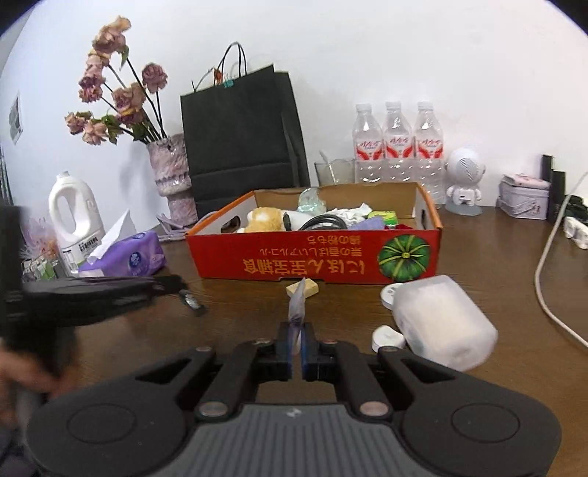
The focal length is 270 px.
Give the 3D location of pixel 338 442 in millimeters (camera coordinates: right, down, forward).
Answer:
(8, 35, 45)

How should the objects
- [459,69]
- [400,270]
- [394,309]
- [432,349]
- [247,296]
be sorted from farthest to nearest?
[459,69] > [247,296] > [400,270] > [394,309] > [432,349]

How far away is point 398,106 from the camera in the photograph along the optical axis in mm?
451

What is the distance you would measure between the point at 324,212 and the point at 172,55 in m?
0.647

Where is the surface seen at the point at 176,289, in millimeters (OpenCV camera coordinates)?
(-91, 19, 194)

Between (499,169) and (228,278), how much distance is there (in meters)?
0.600

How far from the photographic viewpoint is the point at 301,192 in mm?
467

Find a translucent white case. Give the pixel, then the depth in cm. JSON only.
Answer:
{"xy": [445, 323], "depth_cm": 18.3}

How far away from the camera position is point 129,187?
0.829 m

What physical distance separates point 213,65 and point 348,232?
0.604 meters

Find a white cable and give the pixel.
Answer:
[537,276]

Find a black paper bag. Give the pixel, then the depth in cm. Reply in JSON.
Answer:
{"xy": [239, 136], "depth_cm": 51.0}

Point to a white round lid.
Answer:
[390, 294]

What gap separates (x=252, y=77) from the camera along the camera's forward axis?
444 millimetres

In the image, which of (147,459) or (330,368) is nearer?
(147,459)

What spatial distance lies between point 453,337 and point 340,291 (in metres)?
0.154

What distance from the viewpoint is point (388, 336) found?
22.3 cm

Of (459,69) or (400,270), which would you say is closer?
(400,270)

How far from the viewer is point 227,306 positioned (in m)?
0.320

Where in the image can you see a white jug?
(72, 217)

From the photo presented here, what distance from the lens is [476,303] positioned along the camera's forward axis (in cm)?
24.7

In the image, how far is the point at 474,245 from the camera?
1.175 feet

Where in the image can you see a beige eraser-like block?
(312, 288)
